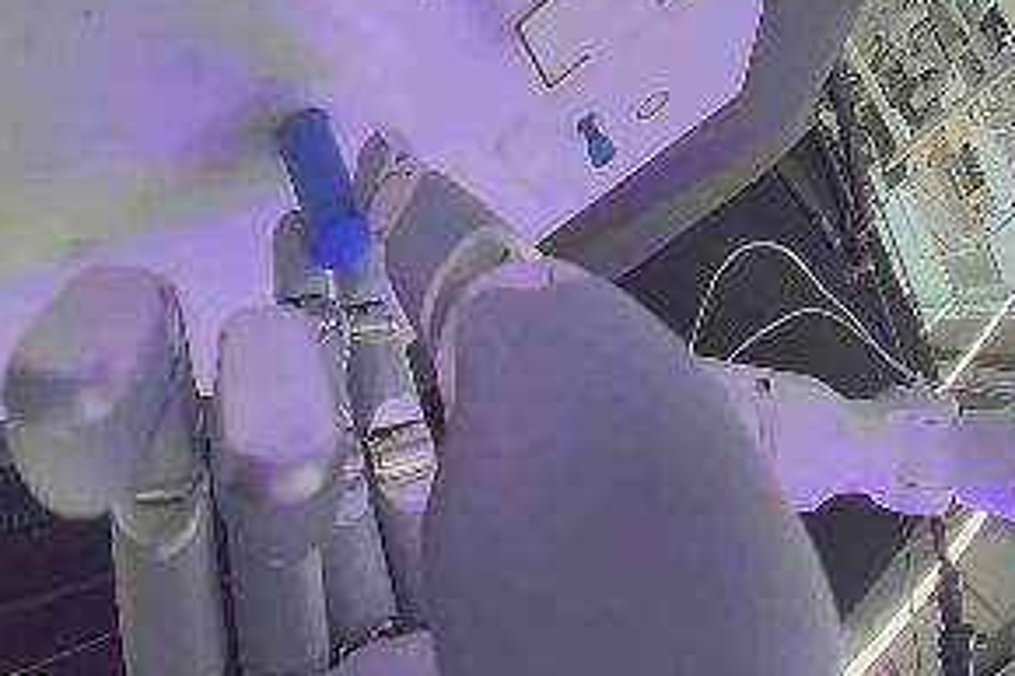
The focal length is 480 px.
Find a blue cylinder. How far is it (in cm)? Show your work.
Location: (316, 169)
Endpoints: (299, 115), (350, 264)
Span in pixels = sqrt((350 - 299)^2 + (264 - 115)^2) = 157 px
Real span: about 4.1 cm
Depth = focal length * real span / span in pixels = 480 * 4.1 / 157 = 12.5 cm
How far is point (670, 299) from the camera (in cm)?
74.5
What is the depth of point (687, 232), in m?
0.731
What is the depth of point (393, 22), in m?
0.133
